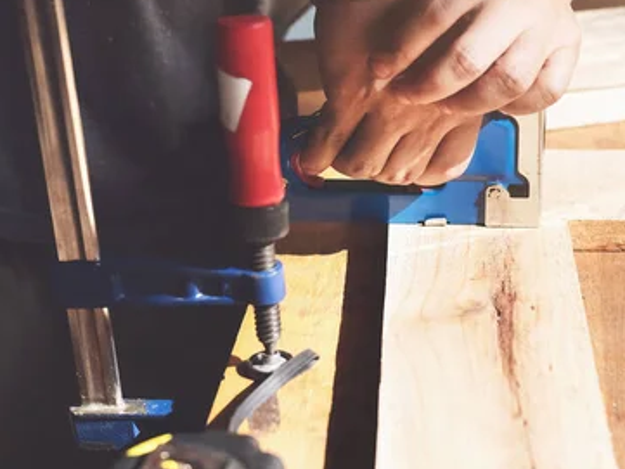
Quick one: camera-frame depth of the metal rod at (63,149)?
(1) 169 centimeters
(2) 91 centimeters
(2)
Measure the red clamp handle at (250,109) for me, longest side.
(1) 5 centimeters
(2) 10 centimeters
(2)
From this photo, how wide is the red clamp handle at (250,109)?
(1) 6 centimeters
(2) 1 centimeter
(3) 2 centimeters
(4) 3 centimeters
(4)
